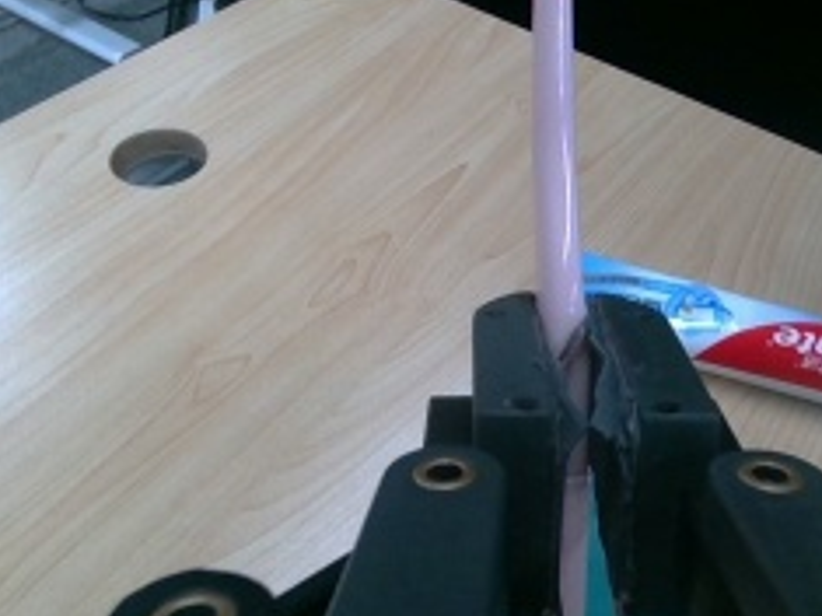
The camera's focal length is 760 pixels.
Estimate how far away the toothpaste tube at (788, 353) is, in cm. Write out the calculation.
True size ≈ 3.6 cm
Opposite edges: (778, 391), (799, 313)
Apparent size = √((799 - 778)² + (391 - 313)²) = 81 px
Distance from the camera = focal length · true size / apparent size = 760 · 3.6 / 81 = 33.8 cm
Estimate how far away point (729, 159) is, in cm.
46.3
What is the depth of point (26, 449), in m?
0.294
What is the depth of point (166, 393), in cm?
31.6
